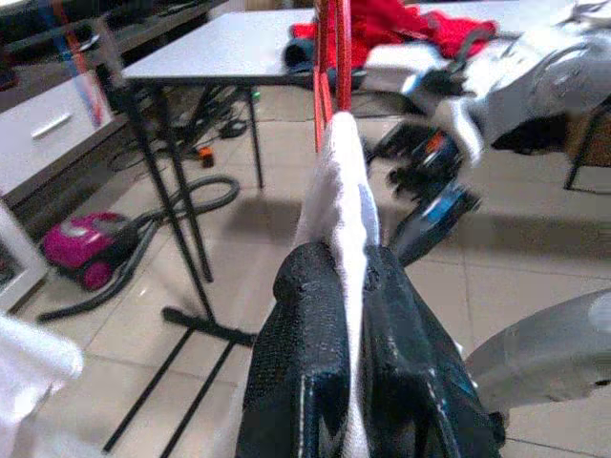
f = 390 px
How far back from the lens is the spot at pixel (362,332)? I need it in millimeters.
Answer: Roughly 69 mm from the viewpoint.
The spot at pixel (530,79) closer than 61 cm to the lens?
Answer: yes
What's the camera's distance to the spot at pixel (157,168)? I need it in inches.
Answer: Approximately 32.8 in.
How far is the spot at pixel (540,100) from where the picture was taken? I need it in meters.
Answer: Roughly 0.284 m from the viewpoint.
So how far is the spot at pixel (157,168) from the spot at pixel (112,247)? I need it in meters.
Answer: My estimate is 0.594 m.
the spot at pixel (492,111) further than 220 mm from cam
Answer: yes
